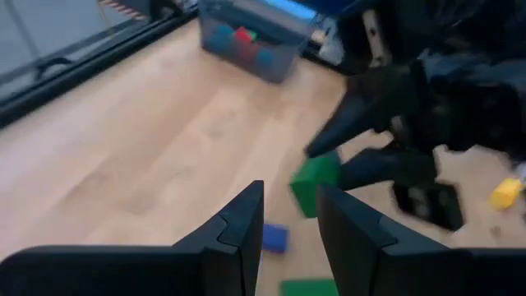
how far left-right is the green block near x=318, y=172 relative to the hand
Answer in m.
Right by 0.022m

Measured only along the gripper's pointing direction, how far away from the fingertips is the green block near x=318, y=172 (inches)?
2.0in

